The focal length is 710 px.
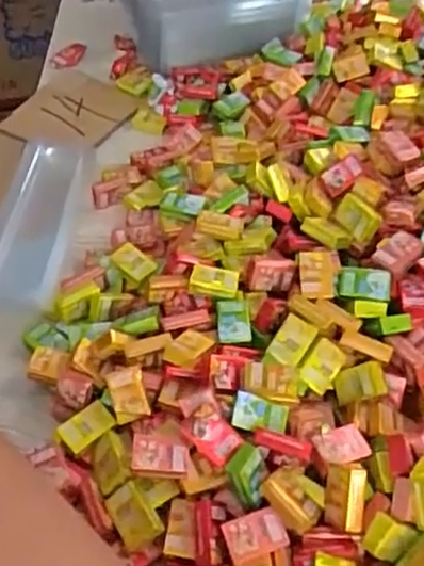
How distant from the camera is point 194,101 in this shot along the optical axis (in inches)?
20.70

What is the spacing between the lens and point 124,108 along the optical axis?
0.547 meters

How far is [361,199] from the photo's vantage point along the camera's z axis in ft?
1.356

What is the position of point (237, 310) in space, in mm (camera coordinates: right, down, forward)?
(13, 15, 385)

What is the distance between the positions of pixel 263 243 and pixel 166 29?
23.7 cm

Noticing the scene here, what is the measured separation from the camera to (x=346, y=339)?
36.8 cm

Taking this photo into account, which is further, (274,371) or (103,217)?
(103,217)

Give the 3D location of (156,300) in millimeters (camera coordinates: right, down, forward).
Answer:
(-31, 9, 397)

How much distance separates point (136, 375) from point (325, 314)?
102 millimetres

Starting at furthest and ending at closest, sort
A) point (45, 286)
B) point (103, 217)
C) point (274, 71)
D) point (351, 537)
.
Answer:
point (274, 71)
point (103, 217)
point (45, 286)
point (351, 537)

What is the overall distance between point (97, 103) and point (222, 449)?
322 mm

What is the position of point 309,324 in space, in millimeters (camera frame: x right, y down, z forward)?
(50, 21, 374)

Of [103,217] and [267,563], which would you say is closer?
[267,563]

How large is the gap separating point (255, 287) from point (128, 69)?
0.277m

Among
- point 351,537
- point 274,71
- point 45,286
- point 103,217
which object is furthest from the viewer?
point 274,71

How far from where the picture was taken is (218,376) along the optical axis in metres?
0.353

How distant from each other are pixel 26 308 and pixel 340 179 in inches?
7.94

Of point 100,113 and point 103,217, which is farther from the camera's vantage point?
point 100,113

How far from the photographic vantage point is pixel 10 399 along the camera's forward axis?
38.1 centimetres

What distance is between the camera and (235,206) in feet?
1.395

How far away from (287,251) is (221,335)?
7.2 cm

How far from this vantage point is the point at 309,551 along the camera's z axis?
311 millimetres

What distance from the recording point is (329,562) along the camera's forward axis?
30.6cm
